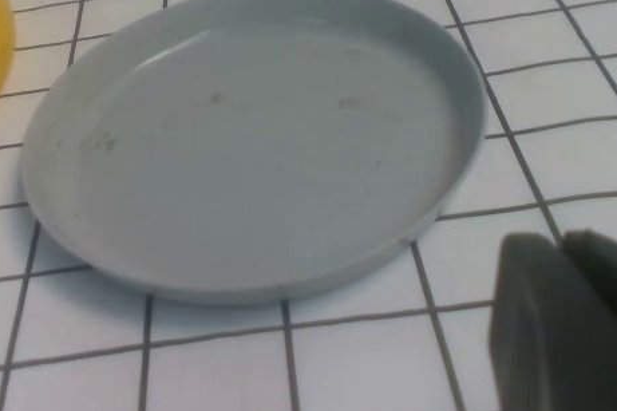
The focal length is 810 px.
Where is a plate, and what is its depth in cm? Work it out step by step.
Location: (257, 142)
Edges: (23, 182), (483, 108)
Apparent span = √((483 − 23)² + (182 − 108)²) = 466 px
Real span ≈ 19.0 cm
Distance from the camera = focal length × real span / apparent span = 810 × 19.0 / 466 = 33.0 cm
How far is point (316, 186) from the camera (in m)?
0.326
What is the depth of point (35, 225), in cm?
34.1
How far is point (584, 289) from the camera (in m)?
0.082
